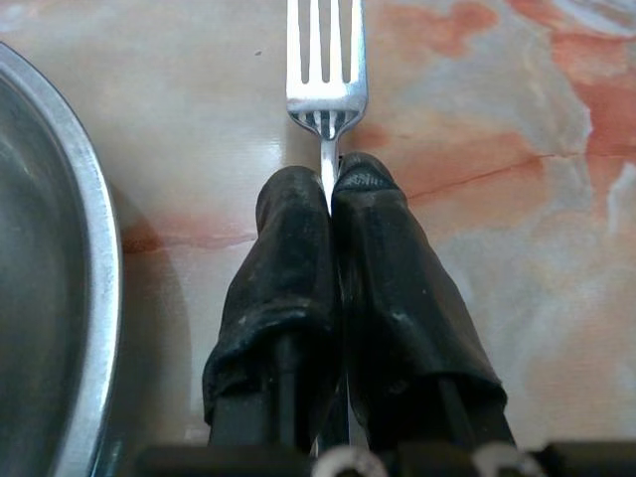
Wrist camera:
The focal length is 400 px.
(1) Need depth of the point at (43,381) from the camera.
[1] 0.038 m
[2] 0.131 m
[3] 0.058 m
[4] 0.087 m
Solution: [4] 0.087 m
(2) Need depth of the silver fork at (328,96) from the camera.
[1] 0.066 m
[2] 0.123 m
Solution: [2] 0.123 m
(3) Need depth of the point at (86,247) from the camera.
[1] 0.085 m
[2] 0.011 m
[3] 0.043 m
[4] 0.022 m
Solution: [1] 0.085 m
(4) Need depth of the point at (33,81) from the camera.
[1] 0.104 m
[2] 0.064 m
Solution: [1] 0.104 m
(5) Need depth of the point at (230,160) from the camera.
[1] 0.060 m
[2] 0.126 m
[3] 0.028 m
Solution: [2] 0.126 m
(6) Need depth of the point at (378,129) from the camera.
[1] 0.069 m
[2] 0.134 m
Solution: [2] 0.134 m
